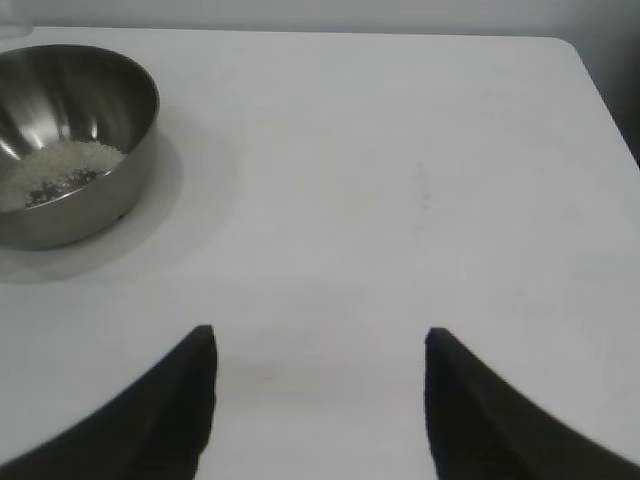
Question: Find the depth of the rice container at (68, 137). Answer in mm.
Answer: 513 mm

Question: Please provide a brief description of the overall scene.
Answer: A shiny grey bowl holding white grains that resemble rice stands at the left of a plain white tabletop, partly cut off by the edge of the photo. Most of the remaining tabletop is empty. Two dark, blurred gripper fingers extend into view from the bottom.

Question: What's the distance between the rice container at (68, 137) and pixel (161, 64) (mm)?
Answer: 172 mm

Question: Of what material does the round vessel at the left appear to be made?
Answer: It appears to be made of metal.

Question: In this photo, does pixel (214, 52) lie less than 270 mm from the point the shot was taken from? (Y/N)
Answer: N

Question: i need the depth for pixel (161, 64)
Answer in mm.
Answer: 633 mm

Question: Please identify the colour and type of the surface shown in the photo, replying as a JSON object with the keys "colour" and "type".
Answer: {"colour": "white", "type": "tabletop"}

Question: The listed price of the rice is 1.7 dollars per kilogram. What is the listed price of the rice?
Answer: The listed price of the rice is 1.7 dollars per kilogram.

